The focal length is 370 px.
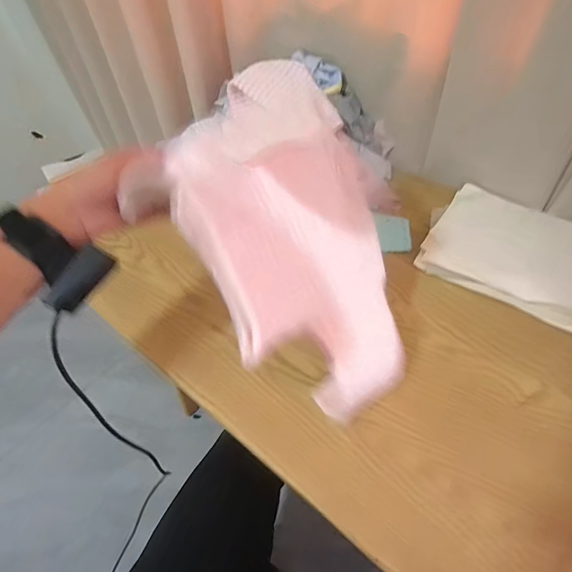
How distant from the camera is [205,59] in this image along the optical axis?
0.794m

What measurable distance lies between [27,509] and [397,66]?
4.970 ft

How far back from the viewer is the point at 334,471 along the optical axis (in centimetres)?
40.9

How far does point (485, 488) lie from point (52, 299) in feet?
1.557

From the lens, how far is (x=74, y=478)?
3.839 feet

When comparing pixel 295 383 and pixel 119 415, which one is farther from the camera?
pixel 119 415

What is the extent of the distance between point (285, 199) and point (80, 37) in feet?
3.255

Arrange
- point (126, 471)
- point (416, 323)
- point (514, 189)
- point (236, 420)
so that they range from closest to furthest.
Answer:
point (236, 420), point (416, 323), point (514, 189), point (126, 471)

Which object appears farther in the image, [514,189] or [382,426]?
[514,189]

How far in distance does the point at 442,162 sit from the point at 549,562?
0.592 meters

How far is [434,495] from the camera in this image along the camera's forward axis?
0.392 metres

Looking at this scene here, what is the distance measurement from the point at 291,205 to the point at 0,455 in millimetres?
1285

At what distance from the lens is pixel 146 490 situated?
1172 mm

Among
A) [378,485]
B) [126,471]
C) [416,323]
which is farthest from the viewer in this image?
[126,471]

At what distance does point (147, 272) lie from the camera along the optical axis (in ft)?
2.003

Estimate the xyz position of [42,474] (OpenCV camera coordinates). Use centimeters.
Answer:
(-76.7, 59.5, 115.4)

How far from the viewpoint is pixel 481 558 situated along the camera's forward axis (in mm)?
357

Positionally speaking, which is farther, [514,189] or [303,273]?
[514,189]

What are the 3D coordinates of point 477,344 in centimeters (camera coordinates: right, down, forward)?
(26.2, 8.0, 49.9)

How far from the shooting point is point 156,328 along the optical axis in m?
0.538

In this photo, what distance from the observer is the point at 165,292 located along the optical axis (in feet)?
1.931

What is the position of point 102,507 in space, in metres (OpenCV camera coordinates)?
(-0.574, 0.691, 1.141)

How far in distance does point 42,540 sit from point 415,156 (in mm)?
1440
